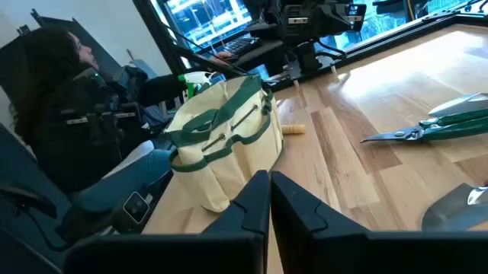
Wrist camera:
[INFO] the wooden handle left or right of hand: right
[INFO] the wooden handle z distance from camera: 483 millimetres
